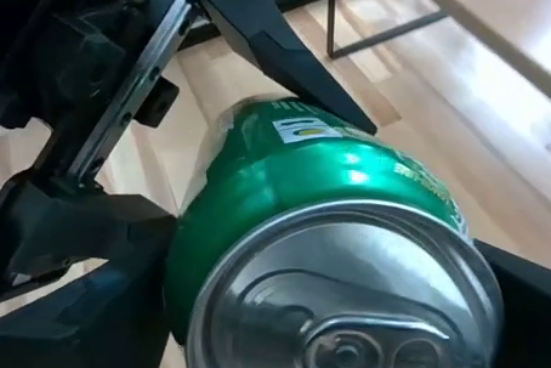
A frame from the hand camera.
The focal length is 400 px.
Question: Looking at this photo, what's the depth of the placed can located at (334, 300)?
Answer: 6.5 cm

